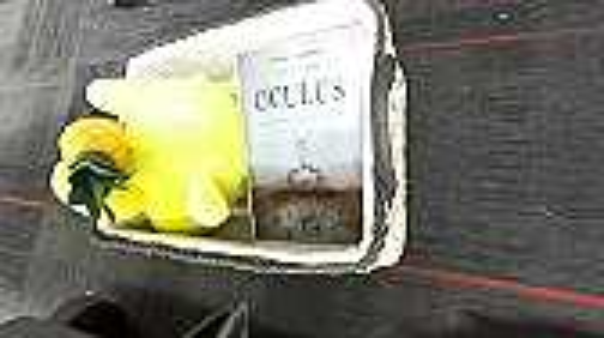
What is the distance between the camera and the point at (361, 221)?

0.383 m

Along the viewing direction, how far away is the point at (580, 142)?

0.373 m

hey which is further back, the point at (41, 138) or the point at (339, 62)

The point at (41, 138)

the camera and the point at (181, 303) less than 1 m apart? Return a boolean.

True

